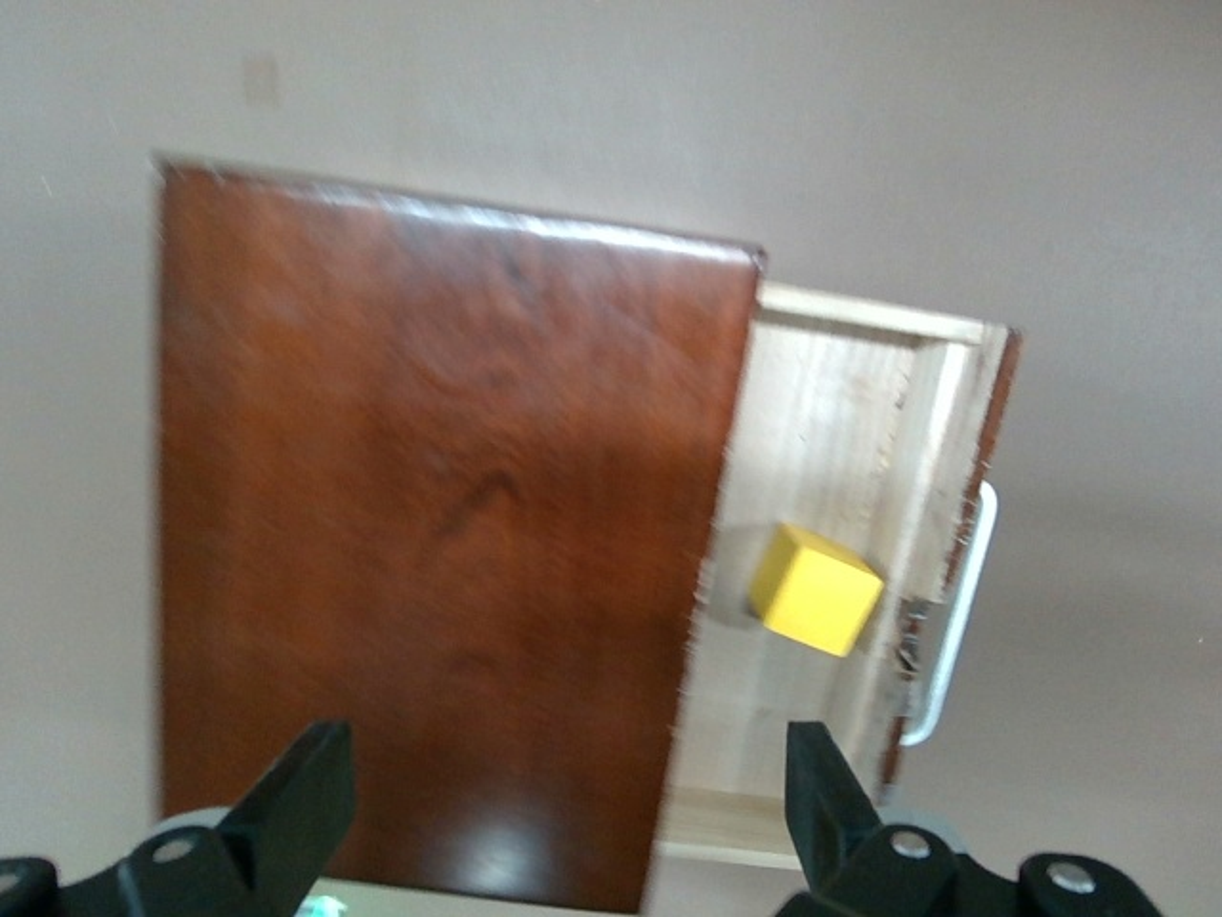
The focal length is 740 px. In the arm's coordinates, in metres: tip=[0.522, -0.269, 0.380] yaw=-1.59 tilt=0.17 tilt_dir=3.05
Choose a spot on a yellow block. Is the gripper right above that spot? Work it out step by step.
Yellow block: at (816, 587)
Going straight down, the gripper lands at: (598, 504)
Error right in the picture: about 0.112 m
Error up in the picture: about -0.061 m
Picture right, in the arm's axes = (cos(yaw), sin(yaw)) = (cos(-1.59), sin(-1.59)) = (-0.019, -1.000)
Picture up, in the arm's axes = (-sin(yaw), cos(yaw)) = (1.000, -0.019)
Move = error right * picture right + error up * picture up = 0.112 * (-0.019, -1.000) + (-0.061) * (1.000, -0.019) = (-0.063, -0.111) m
Target = tip + move = (0.522, -0.269) + (-0.063, -0.111) = (0.459, -0.380) m
Length of the move = sqrt((-0.063)^2 + (-0.111)^2) = 0.128 m
Lined up (within 0.02 m)? 0.128 >= 0.02, so no
